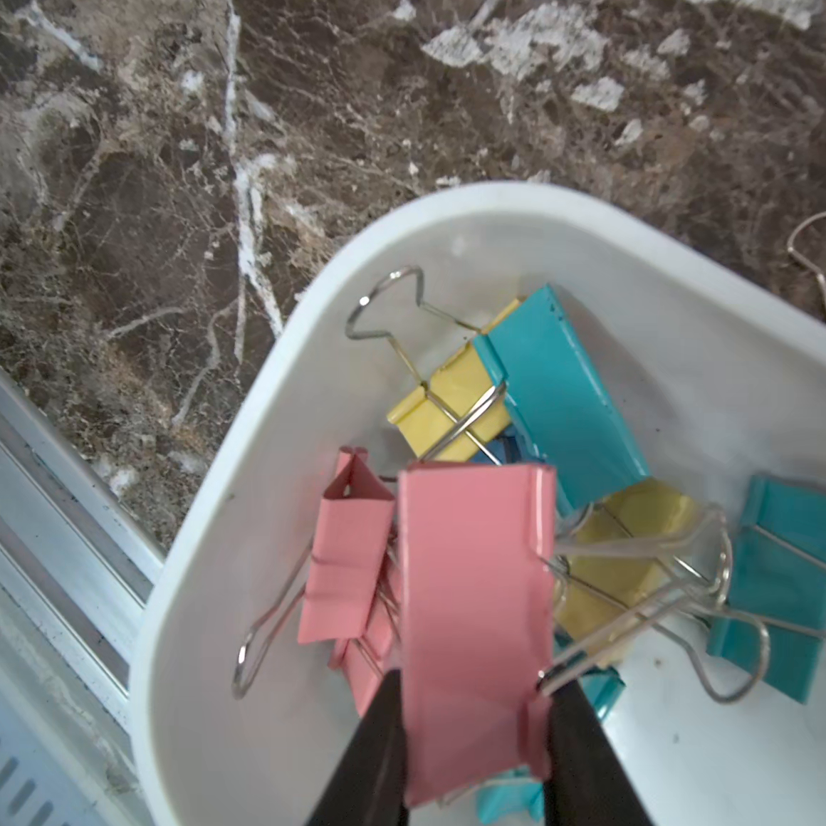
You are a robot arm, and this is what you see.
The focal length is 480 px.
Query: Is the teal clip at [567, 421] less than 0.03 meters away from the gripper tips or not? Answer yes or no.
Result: no
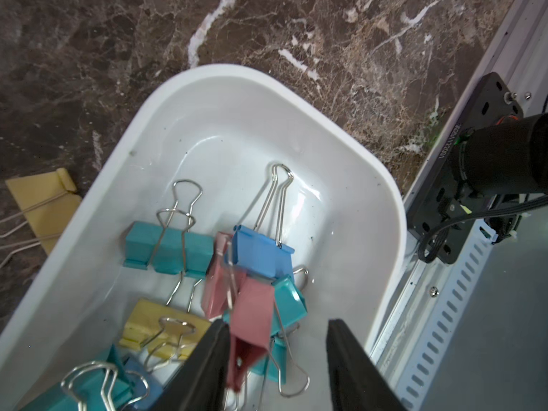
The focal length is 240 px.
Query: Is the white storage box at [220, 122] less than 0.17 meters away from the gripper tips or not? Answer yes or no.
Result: yes
